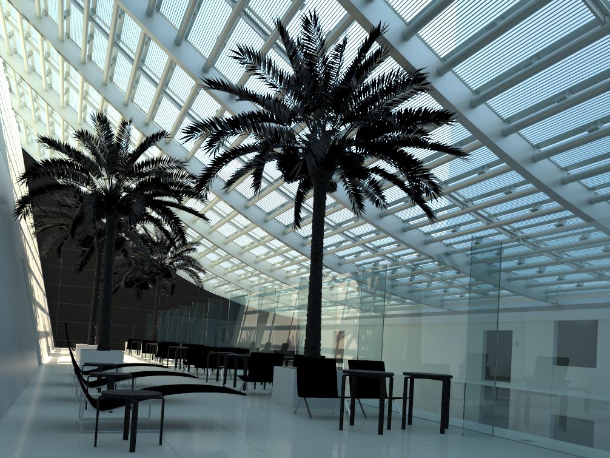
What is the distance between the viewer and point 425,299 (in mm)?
8584

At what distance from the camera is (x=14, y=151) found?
23.3 metres

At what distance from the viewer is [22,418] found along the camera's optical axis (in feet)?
19.6

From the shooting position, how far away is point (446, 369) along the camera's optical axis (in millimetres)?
7809

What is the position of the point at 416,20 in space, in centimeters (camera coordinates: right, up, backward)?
(202, 370, -1045)

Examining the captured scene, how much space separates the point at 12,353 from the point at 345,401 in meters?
5.39

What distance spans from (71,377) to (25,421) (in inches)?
267

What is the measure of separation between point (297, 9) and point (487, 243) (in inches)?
277

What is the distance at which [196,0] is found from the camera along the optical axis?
1357cm

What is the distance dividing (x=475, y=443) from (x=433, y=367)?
210 centimetres

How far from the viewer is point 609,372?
18.0ft

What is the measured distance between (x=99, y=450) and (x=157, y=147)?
17658mm

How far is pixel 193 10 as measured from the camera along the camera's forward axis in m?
13.9

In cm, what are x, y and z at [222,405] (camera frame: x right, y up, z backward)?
(-136, -287, -832)

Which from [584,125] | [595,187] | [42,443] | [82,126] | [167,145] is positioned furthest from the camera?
[82,126]

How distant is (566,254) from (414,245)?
11.3 m

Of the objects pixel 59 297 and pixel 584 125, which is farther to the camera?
pixel 59 297

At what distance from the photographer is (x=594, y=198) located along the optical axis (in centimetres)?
1228

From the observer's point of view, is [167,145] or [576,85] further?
[167,145]

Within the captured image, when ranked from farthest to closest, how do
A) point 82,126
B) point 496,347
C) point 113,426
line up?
point 82,126 → point 496,347 → point 113,426

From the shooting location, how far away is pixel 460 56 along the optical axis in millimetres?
10475

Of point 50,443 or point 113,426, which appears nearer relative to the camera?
point 50,443

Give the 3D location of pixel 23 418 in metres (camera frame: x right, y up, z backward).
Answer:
(-3.33, -2.22, -5.95)
